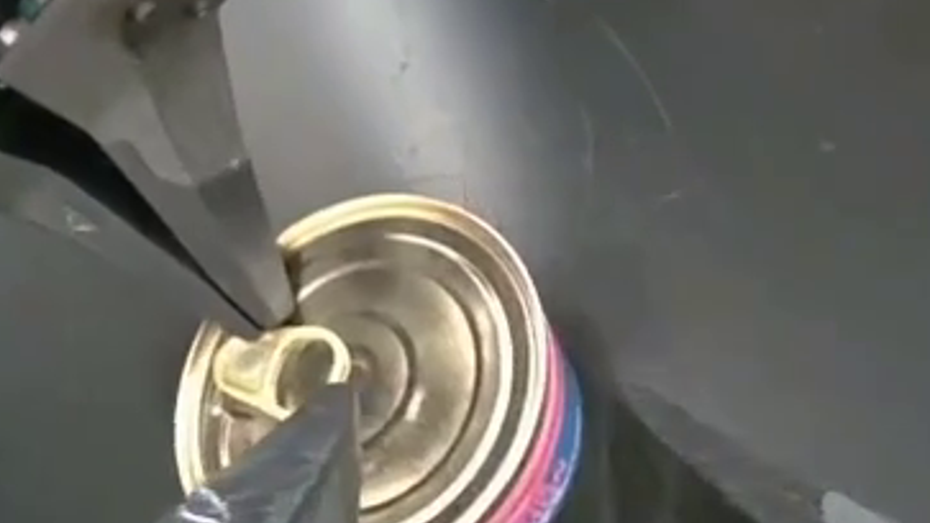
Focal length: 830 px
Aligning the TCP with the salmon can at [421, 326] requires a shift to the left.
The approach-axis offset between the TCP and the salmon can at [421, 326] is 2.5 inches.
